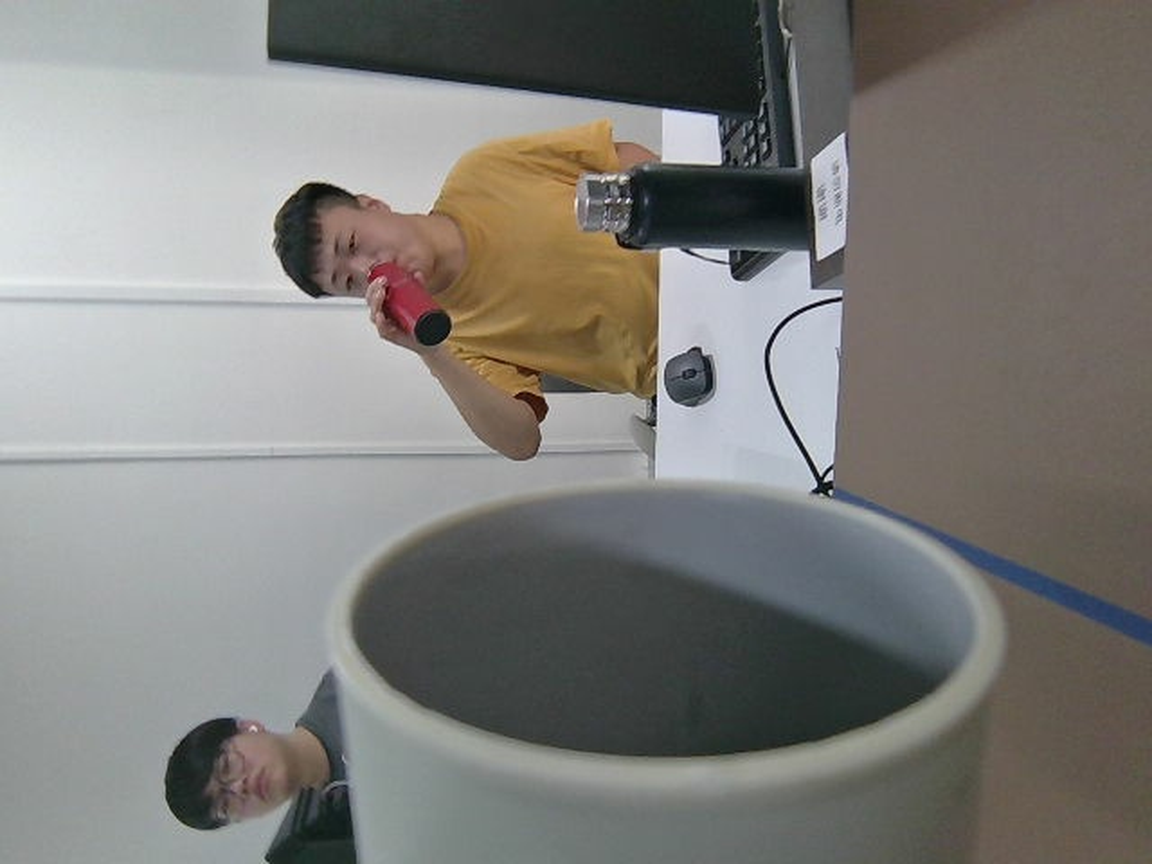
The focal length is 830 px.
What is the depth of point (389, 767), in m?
0.089
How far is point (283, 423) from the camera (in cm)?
227.1
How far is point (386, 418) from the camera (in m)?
2.332
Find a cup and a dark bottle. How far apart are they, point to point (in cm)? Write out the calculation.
Cup: pixel (634, 670), depth: about 14.3 cm
Dark bottle: pixel (657, 206), depth: about 66.5 cm
Gap across the image: about 22.6 cm
Depth gap = 66.5 - 14.3 = 52.2 cm
Total distance = sqrt(gap across the image^2 + depth gap^2) = sqrt(22.6^2 + 52.2^2) = 56.9 cm
